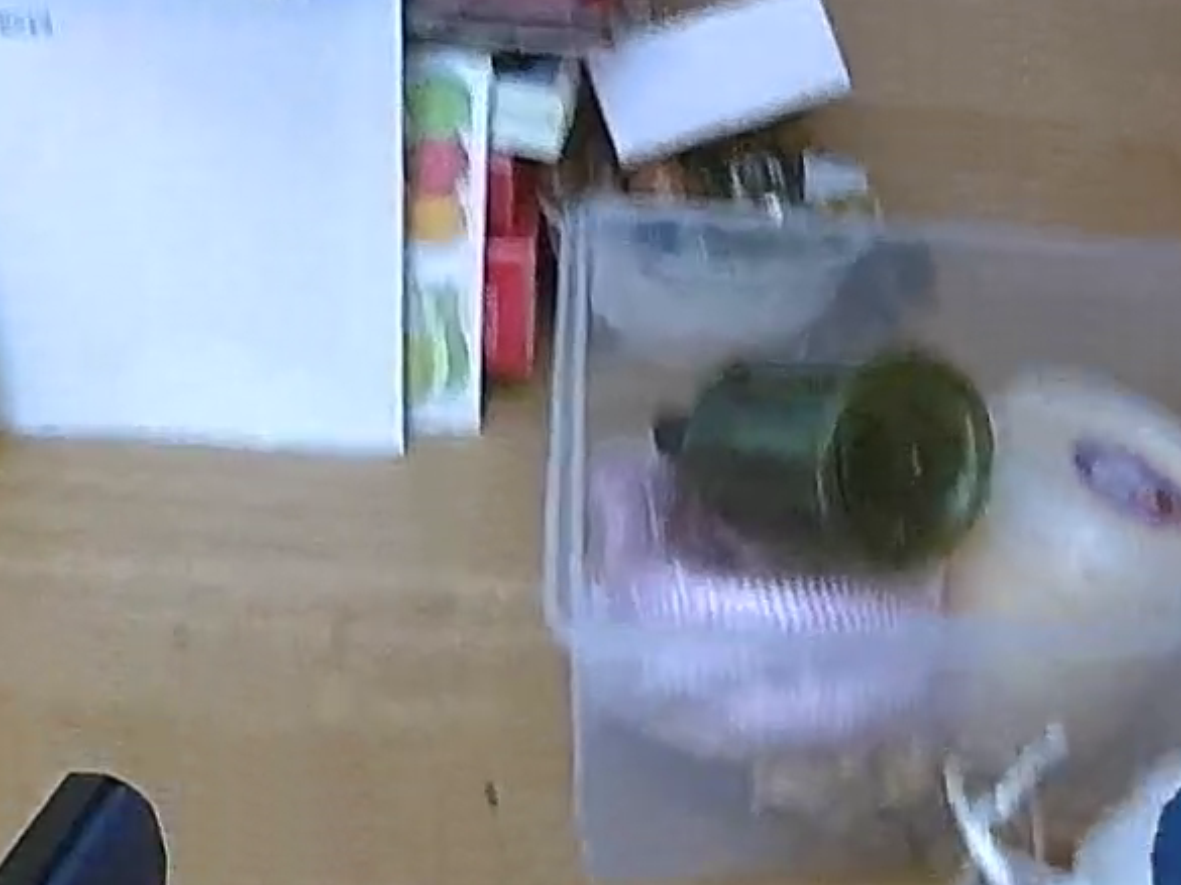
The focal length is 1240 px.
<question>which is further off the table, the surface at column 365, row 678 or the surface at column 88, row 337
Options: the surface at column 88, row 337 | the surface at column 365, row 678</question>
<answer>the surface at column 88, row 337</answer>
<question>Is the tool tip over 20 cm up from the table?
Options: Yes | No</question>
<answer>No</answer>
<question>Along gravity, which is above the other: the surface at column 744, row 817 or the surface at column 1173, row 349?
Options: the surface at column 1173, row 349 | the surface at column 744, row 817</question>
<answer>the surface at column 1173, row 349</answer>
